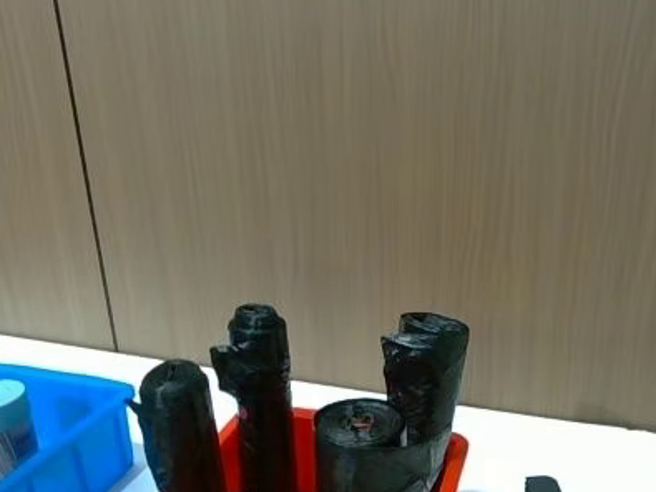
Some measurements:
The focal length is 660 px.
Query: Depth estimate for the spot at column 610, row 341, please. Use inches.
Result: About 22.0 inches.
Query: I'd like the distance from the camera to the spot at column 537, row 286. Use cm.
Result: Roughly 57.0 centimeters.
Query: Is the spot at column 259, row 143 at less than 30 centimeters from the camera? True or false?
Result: False.
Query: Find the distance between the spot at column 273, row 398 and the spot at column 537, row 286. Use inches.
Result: Close to 10.4 inches.
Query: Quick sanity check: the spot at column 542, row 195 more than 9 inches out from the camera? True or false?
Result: True.
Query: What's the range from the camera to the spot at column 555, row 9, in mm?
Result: Maybe 505 millimeters.
